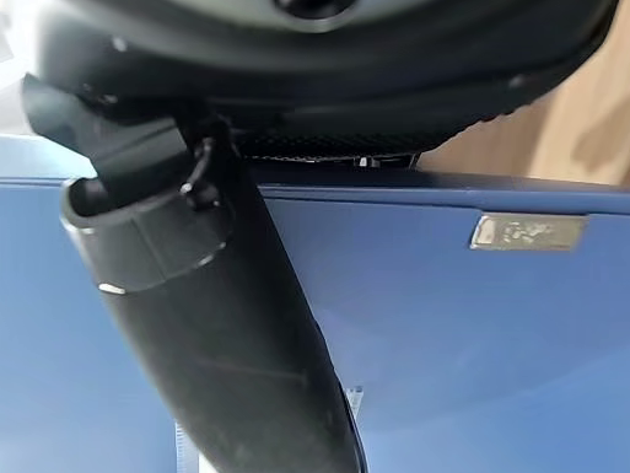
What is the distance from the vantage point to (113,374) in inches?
3.55

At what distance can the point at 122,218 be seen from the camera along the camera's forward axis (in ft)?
0.146

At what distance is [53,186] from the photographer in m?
0.070

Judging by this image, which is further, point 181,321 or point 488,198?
point 488,198

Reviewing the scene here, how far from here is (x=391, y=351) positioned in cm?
9.6

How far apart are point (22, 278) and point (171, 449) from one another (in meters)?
0.063

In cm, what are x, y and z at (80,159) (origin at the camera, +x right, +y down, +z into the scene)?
(-5.2, -1.7, 8.0)

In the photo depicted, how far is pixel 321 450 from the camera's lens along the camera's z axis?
0.062 metres

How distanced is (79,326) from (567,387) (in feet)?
0.432

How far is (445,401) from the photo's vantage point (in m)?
0.104

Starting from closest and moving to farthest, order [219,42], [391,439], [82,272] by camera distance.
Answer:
[219,42], [82,272], [391,439]

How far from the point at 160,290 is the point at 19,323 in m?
0.062

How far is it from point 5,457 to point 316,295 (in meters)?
0.106

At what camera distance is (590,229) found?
8.5cm

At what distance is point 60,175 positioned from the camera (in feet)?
0.237

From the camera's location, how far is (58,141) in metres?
0.047

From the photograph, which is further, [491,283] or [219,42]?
[491,283]

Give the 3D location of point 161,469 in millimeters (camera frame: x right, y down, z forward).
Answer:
(-47, 72, 107)

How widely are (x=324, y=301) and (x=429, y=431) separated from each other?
59 mm

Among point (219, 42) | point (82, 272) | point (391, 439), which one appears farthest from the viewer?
point (391, 439)

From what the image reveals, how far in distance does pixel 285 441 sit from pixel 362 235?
0.043 meters

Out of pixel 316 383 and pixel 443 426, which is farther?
pixel 443 426

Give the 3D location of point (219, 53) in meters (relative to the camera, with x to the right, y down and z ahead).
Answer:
(-0.010, -0.019, 0.040)
